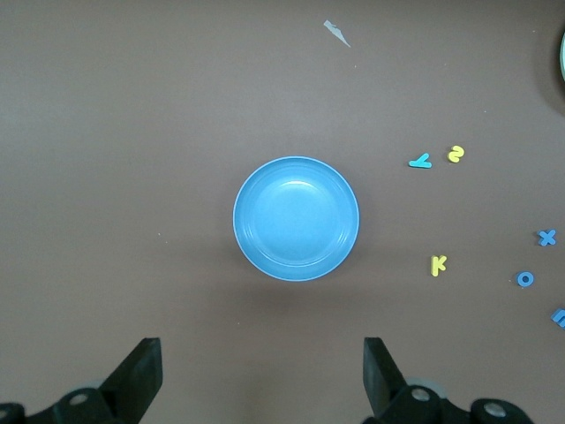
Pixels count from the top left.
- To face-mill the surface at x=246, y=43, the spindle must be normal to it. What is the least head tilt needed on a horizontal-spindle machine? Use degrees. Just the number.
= 90
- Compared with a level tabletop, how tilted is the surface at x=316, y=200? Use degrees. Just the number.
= 2
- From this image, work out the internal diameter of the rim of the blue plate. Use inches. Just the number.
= 7.3
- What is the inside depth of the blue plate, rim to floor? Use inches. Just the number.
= 0.6
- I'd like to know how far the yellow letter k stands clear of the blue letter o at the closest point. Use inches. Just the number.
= 4.6
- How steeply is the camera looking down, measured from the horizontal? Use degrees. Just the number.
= 83
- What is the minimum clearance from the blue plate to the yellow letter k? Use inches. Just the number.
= 5.2
